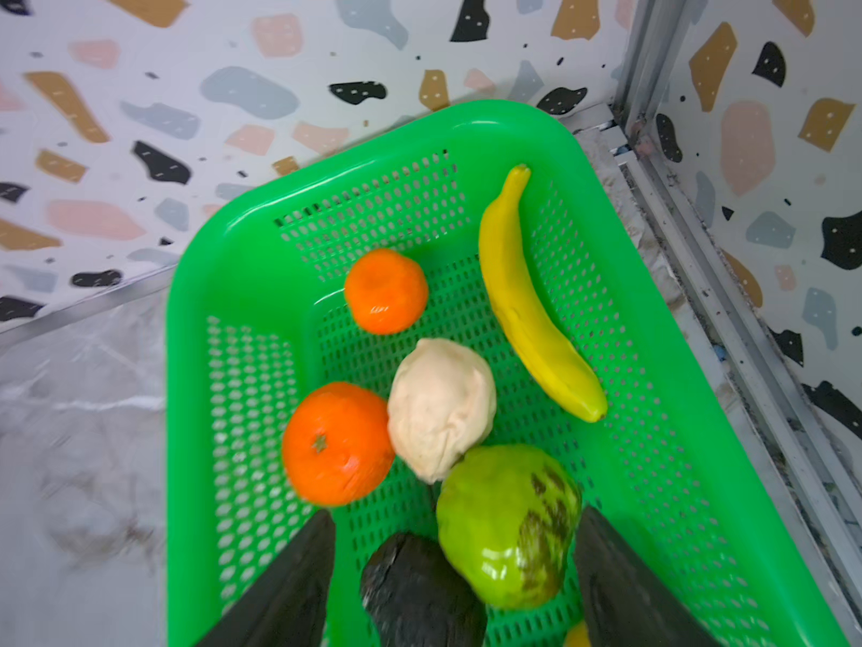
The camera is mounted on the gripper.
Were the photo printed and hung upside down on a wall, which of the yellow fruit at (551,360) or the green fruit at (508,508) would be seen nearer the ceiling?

the green fruit

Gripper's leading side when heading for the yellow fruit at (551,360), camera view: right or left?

right

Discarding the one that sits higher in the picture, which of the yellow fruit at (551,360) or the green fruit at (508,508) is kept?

the green fruit

